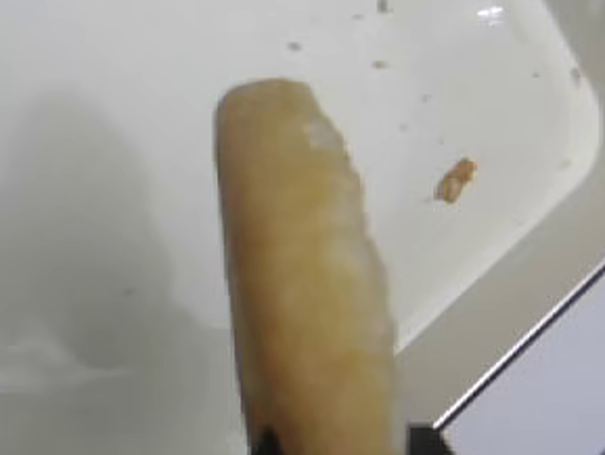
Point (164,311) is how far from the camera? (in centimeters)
23.7 cm

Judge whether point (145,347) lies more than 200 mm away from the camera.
Yep

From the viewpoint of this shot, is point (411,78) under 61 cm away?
Yep

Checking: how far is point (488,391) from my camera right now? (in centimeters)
27.6 cm

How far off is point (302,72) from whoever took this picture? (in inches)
9.5 in

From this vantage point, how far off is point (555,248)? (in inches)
10.4 in

